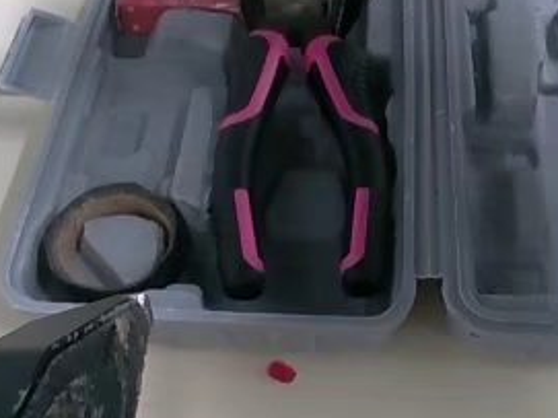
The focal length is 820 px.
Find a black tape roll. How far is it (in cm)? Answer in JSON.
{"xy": [108, 200], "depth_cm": 24.9}
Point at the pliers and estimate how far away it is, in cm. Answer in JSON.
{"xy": [258, 62], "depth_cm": 27.2}
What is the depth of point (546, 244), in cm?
25.0
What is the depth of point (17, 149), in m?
0.273
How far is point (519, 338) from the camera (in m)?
0.222
